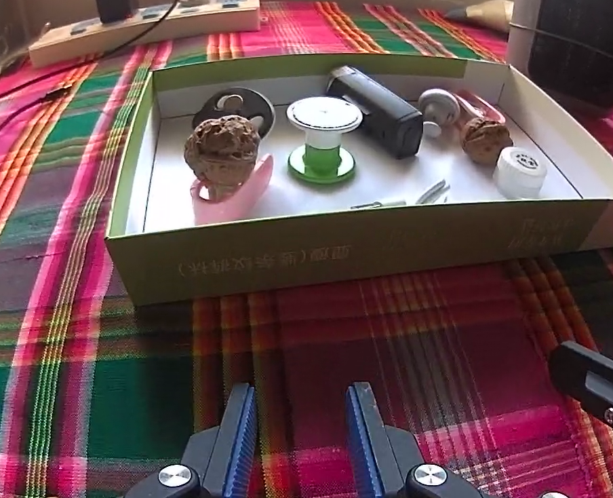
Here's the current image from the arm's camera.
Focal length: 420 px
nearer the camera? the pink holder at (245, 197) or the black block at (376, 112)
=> the pink holder
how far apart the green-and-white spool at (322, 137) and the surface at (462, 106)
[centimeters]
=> approx. 10.9 cm
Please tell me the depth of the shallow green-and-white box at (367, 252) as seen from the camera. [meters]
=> approx. 0.147 m
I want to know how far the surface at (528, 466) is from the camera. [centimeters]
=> approx. 10.9 cm
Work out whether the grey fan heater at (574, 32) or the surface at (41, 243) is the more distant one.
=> the grey fan heater at (574, 32)
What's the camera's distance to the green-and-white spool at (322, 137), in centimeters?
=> approx. 18.3 cm
